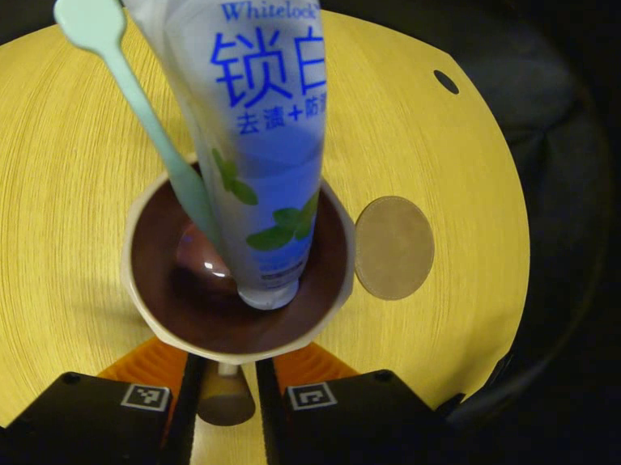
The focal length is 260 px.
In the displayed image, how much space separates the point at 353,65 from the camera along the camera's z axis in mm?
301

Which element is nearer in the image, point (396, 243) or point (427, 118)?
point (396, 243)

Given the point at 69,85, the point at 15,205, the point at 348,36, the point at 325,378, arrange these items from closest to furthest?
the point at 325,378
the point at 15,205
the point at 69,85
the point at 348,36

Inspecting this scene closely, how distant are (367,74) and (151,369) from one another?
425mm

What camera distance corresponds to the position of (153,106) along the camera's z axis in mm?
197

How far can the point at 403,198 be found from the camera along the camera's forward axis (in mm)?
290

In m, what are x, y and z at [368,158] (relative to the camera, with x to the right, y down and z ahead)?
(0.070, -0.092, 0.278)

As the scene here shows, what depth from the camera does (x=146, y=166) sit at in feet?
0.626

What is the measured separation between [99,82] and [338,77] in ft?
0.984

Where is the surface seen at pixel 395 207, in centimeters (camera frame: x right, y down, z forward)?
(9.8, -3.0, 28.3)

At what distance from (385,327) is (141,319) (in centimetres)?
24.6

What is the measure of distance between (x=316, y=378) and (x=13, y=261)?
0.940ft

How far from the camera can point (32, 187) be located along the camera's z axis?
137 mm

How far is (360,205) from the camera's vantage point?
0.869ft

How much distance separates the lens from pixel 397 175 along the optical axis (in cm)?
29.1

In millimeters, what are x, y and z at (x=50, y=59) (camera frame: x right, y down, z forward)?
(-328, -281, 132)

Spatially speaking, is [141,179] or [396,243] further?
[396,243]

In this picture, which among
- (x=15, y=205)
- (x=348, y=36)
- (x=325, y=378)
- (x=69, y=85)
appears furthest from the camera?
(x=348, y=36)

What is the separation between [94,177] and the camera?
0.555 feet

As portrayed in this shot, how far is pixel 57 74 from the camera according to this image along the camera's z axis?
0.143 metres

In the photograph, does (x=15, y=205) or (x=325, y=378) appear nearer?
(x=325, y=378)

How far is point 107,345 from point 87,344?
2.2 cm

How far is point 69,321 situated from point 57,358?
0.057 meters
